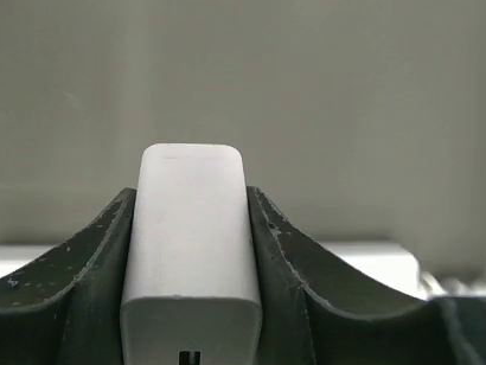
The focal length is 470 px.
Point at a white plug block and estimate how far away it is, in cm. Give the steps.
Pixel: (190, 260)
Edges: (125, 278), (257, 278)
Size in pixels = 257 - 125 = 132 px
Real size: about 2.8 cm
Distance from the camera = focal length * real size / size in pixels = 470 * 2.8 / 132 = 10.0 cm
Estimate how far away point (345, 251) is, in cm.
34.7
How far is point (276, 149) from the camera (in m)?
0.341
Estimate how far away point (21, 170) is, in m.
0.308
